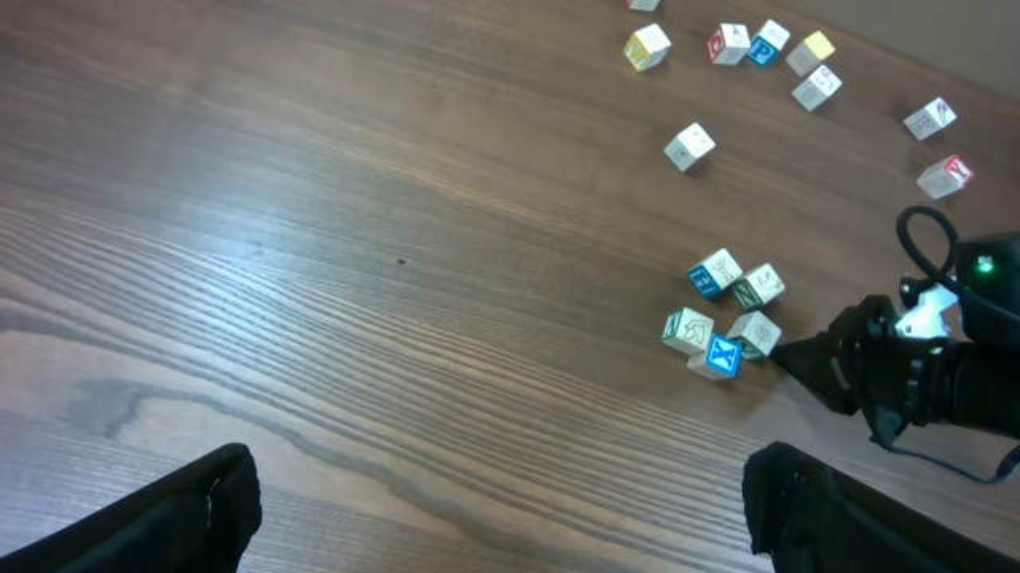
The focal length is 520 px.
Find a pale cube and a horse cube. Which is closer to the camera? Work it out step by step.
Pale cube: pixel (936, 116), depth ≈ 57.5 cm
Horse cube: pixel (717, 271), depth ≈ 46.3 cm
Depths: 46.3 < 57.5
Closer to the camera: horse cube
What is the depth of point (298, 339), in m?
0.41
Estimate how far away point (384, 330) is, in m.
0.42
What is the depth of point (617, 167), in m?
0.51
